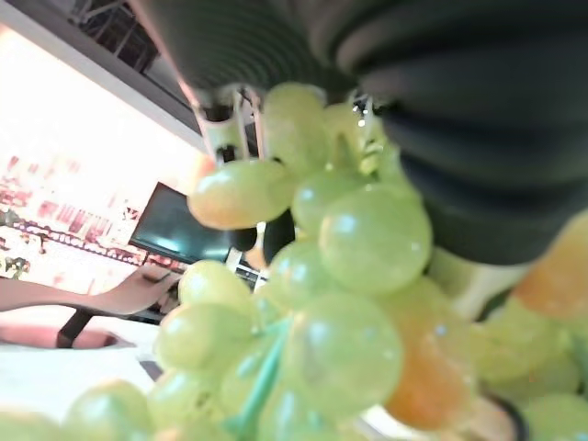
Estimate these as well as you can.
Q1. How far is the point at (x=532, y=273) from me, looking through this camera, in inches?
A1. That's 2.7 in.

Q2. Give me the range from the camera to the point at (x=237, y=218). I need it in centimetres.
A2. Estimated at 7.8 cm.

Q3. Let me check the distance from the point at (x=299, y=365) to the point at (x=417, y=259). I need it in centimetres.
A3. roughly 3.1 cm

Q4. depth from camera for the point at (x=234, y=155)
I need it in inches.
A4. About 3.5 in.

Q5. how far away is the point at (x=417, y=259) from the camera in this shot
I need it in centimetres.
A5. Around 5.1 cm.

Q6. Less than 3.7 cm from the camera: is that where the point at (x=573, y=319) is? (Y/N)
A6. N.

